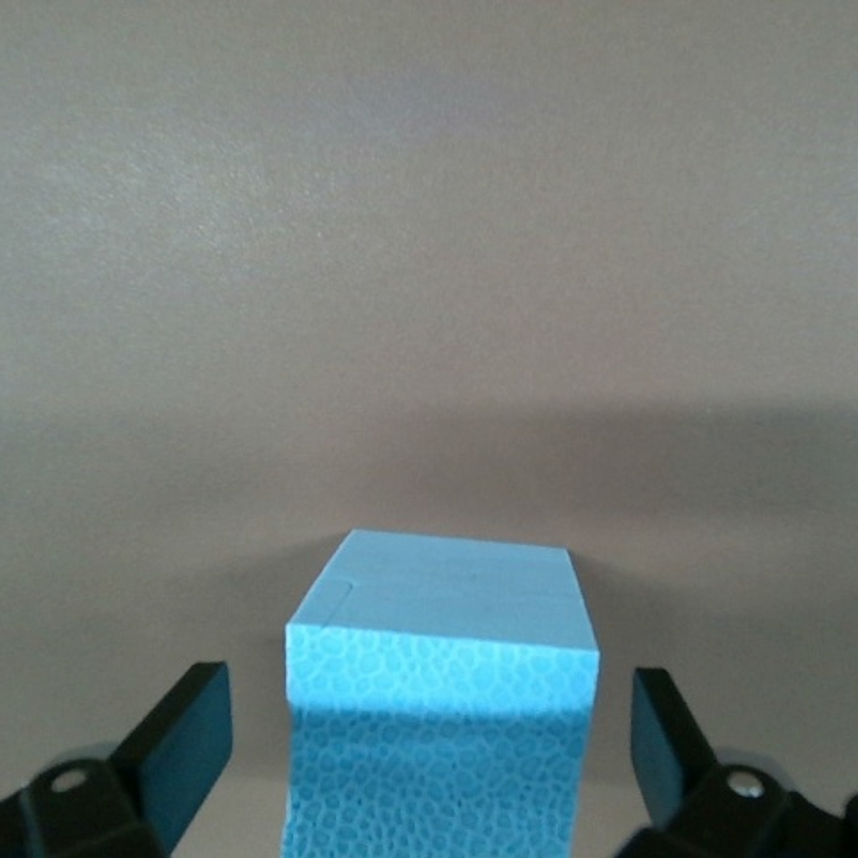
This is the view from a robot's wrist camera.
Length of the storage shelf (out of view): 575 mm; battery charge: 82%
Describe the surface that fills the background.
A plain, smooth grey-beige surface
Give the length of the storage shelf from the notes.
The storage shelf is 575 mm long.
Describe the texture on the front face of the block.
A pebbled, cell-like pattern
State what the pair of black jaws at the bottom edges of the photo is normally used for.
They are used for gripping and holding objects.
